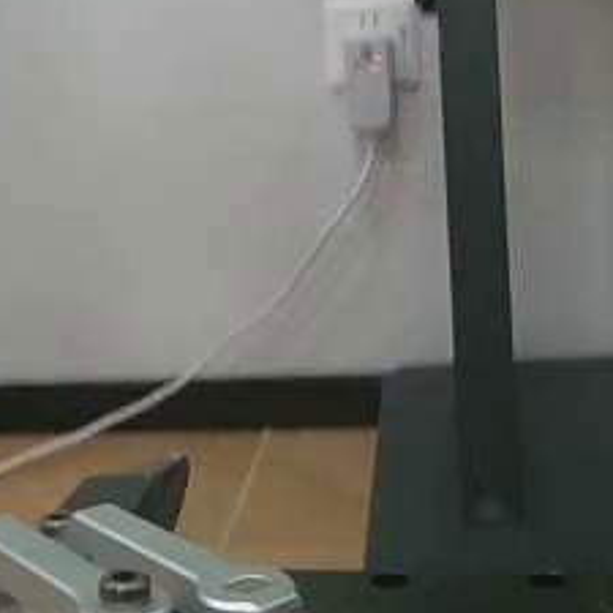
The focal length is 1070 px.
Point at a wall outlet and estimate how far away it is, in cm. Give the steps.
Position in the image: (358, 20)
Edge pixels: (325, 40), (418, 40)
Apparent size = 418 - 325 = 93 px
Real size ~ 8.7 cm
Distance from the camera = focal length * real size / apparent size = 1070 * 8.7 / 93 = 100.1 cm
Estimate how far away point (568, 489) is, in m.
0.786
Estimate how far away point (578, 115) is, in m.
1.016
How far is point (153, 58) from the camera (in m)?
1.034
